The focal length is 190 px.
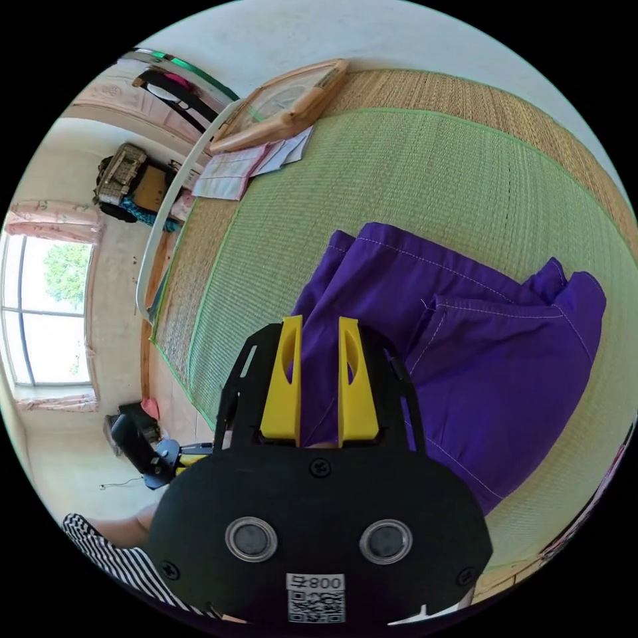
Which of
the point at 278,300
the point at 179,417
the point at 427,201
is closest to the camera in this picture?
the point at 427,201

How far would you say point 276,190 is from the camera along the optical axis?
32.2 centimetres

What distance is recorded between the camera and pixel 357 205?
0.24 metres

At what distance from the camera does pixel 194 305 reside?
437 mm

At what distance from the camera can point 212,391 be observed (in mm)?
372

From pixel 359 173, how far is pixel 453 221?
6.53 inches

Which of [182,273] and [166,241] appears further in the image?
[166,241]

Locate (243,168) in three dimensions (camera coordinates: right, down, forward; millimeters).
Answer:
(-203, -395, 356)

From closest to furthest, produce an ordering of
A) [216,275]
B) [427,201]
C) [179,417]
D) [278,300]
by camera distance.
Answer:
1. [427,201]
2. [278,300]
3. [216,275]
4. [179,417]

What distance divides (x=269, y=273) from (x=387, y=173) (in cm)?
25.2

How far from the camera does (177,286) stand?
1.658 feet

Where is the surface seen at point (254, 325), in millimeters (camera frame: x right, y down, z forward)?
(-123, 4, 321)

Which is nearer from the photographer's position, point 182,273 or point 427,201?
point 427,201

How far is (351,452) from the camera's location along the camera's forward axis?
0.05 metres

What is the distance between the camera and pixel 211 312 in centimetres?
39.2

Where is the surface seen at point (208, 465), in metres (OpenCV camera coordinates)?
(-0.036, 0.044, 0.042)

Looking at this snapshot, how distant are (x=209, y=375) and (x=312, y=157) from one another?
52.2 cm

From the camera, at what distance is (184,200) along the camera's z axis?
52.53 inches

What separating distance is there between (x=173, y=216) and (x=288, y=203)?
7.045 ft

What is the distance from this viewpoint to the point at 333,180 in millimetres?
262

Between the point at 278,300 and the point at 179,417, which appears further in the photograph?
the point at 179,417

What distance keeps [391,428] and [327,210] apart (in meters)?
0.30

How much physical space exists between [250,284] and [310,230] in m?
0.15
